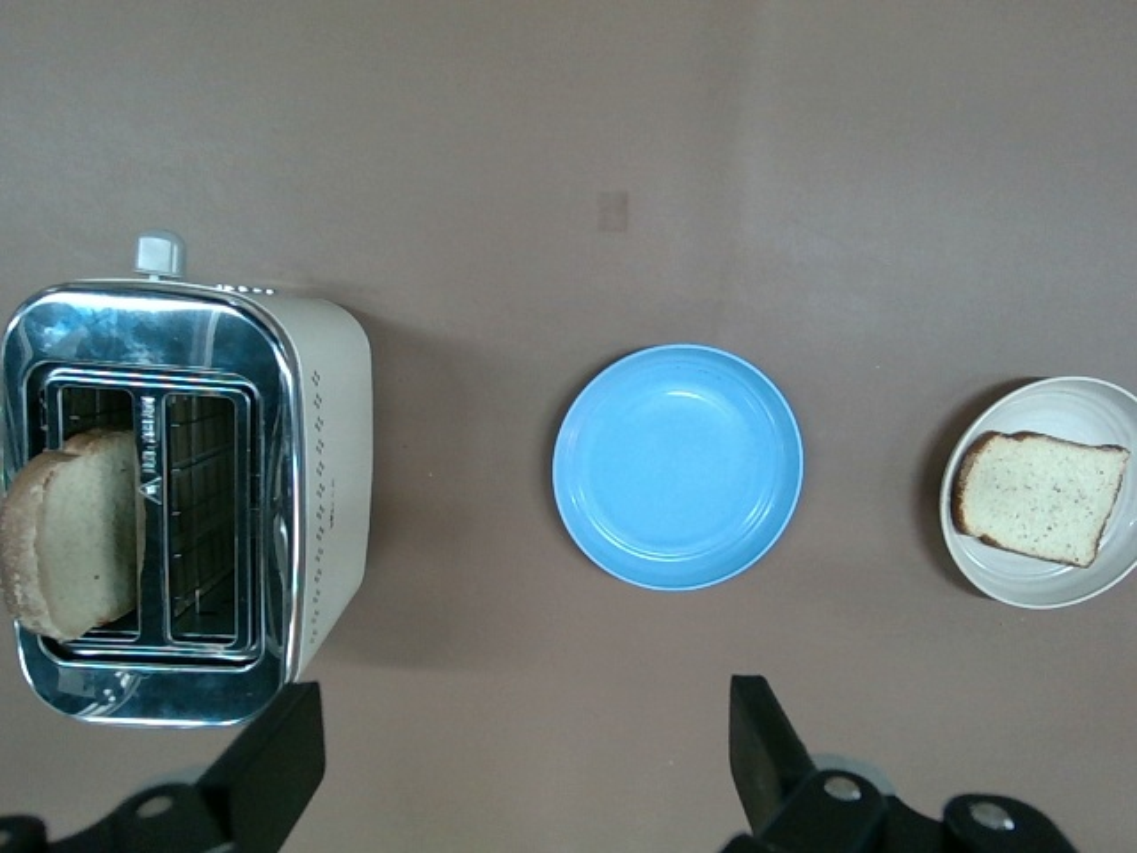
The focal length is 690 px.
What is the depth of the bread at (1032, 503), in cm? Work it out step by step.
Physical size: about 9.9 cm
Edge pixels: (1020, 554), (1049, 438)
Apparent size = sqrt((1049 - 1020)^2 + (554 - 438)^2) = 120 px
Depth = focal length * physical size / apparent size = 690 * 9.9 / 120 = 56.9 cm
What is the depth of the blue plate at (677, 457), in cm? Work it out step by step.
Physical size: about 19.8 cm
Edge pixels: (553, 467), (802, 467)
Apparent size = 802 - 553 = 249 px
Depth = focal length * physical size / apparent size = 690 * 19.8 / 249 = 54.9 cm
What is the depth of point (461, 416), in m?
0.547
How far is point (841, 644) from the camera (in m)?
0.599
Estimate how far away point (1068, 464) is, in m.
0.563
